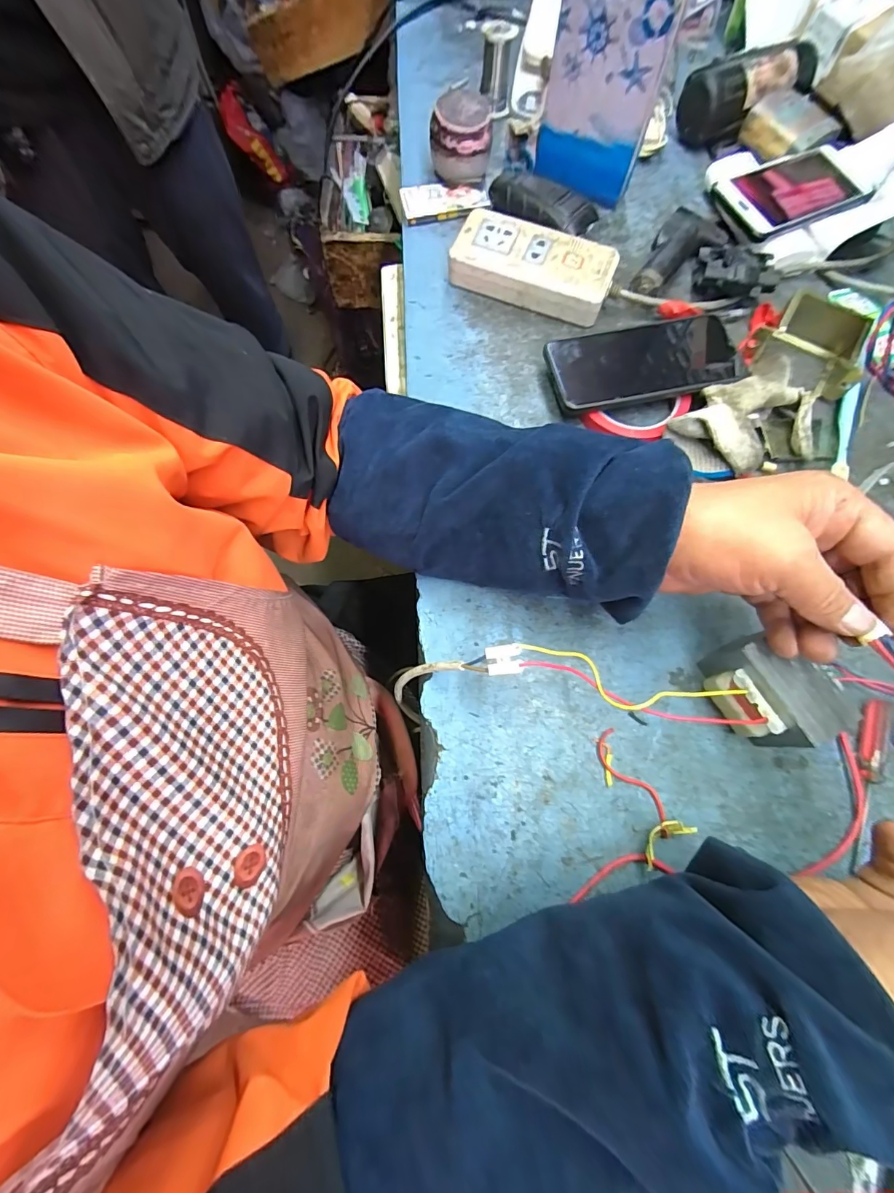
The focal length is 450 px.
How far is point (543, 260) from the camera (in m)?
0.405
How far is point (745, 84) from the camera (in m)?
0.462
